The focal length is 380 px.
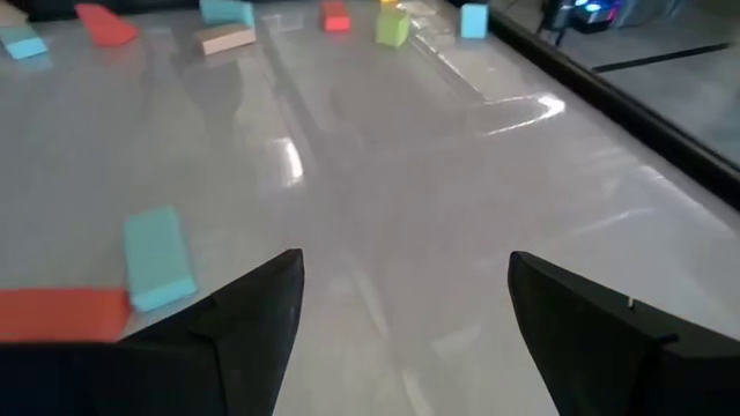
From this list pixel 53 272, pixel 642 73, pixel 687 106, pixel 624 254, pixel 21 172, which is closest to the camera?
pixel 53 272

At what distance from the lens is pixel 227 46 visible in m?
0.416

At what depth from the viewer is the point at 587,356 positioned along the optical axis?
7.4cm

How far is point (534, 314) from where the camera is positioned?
9.2 cm

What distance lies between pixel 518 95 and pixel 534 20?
2.770m

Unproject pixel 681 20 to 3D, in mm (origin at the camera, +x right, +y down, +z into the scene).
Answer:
(2512, -1490, 2991)

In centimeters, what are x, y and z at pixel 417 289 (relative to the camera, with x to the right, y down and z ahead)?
(2.9, 4.9, 22.0)

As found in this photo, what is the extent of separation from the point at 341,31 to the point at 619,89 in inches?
12.22

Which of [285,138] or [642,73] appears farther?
[642,73]

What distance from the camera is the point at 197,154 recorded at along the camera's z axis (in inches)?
11.62

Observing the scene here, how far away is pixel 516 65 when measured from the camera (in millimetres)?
419

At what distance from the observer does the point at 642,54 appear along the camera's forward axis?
8.401 ft

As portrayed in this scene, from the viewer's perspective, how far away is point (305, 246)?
0.782 feet

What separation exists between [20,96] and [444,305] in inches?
16.32

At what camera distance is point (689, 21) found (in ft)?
9.774

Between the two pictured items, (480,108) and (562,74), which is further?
(562,74)

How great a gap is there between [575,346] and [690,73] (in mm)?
3225

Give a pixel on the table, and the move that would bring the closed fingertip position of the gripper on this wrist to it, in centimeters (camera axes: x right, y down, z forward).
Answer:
(404, 312), offset (0.9, 4.1, 10.1)
